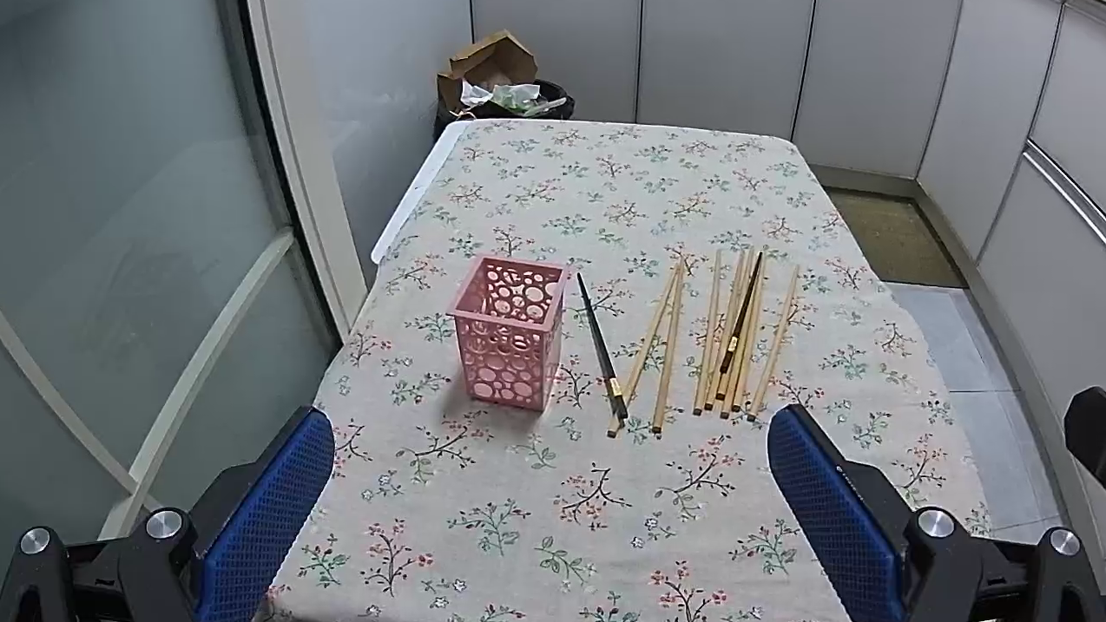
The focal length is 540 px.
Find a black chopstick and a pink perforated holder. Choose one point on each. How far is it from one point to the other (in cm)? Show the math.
Black chopstick: pixel (608, 376), depth ≈ 45.9 cm
Pink perforated holder: pixel (522, 325), depth ≈ 37.6 cm
Difference in the image plane ≈ 8.9 cm
Depth difference = 45.9 - 37.6 = 8.3 cm
Straight-line distance = sqrt(difference in the image plane^2 + depth difference^2) = sqrt(8.9^2 + 8.3^2) = 12.2 cm
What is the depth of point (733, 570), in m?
0.317
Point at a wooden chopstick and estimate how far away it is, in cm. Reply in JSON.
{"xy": [667, 369], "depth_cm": 46.8}
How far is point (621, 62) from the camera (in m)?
1.194
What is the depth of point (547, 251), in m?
0.611
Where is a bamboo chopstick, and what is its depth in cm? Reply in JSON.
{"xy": [787, 305], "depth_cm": 53.2}
